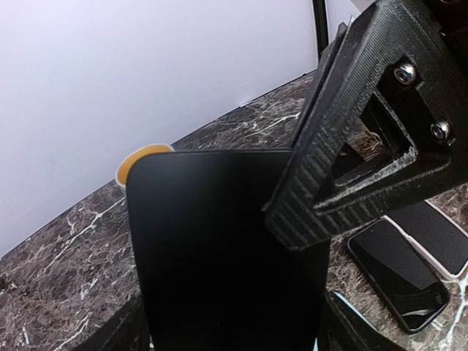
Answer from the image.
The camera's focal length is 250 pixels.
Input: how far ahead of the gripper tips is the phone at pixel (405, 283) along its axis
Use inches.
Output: 3.6 in
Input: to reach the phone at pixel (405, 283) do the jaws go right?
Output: Yes
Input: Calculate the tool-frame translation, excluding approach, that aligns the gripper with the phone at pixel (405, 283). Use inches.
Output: 8.0 in right / 4.6 in down
